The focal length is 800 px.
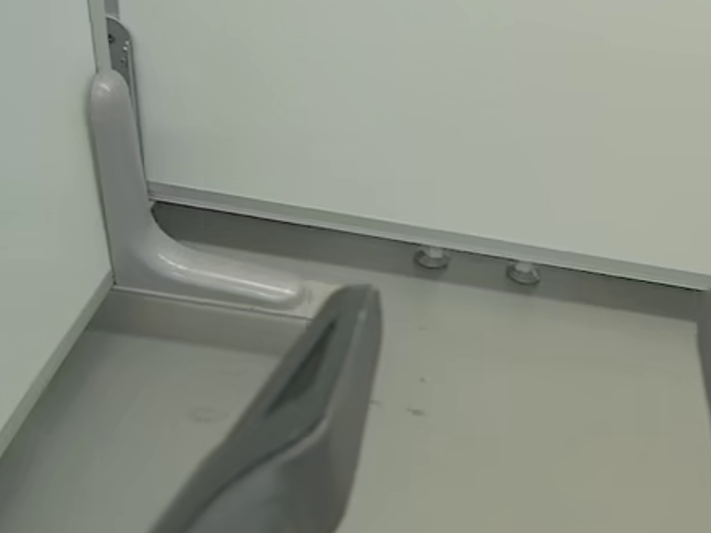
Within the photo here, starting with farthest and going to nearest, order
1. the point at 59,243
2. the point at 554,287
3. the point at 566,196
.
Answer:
the point at 554,287, the point at 566,196, the point at 59,243

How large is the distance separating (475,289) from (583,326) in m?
0.121

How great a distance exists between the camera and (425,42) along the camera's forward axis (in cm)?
65.1

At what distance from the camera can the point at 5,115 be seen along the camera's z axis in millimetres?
487

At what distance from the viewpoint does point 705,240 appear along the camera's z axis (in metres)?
0.721

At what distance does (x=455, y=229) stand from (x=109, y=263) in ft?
0.998

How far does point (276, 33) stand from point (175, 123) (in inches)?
5.24

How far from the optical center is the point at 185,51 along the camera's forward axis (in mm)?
694

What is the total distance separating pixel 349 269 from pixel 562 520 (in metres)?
0.343

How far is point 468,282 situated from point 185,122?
12.60 inches

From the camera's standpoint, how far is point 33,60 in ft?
1.659

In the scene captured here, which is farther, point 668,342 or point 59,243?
point 668,342

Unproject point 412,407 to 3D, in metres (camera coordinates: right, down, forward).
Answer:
(0.052, 0.123, 0.694)

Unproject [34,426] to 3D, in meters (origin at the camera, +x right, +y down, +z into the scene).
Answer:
(-0.243, 0.124, 0.661)

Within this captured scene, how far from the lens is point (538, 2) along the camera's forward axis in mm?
613

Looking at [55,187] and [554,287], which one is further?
[554,287]

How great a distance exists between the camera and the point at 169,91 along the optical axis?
72.0 cm

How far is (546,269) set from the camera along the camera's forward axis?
0.856 meters

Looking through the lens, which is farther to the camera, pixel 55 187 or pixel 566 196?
pixel 566 196

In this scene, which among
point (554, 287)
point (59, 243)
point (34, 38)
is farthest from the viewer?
point (554, 287)

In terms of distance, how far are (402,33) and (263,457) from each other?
611 millimetres

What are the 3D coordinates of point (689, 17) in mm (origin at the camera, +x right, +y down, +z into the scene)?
(269, -205, 598)

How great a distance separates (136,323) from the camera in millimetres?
750
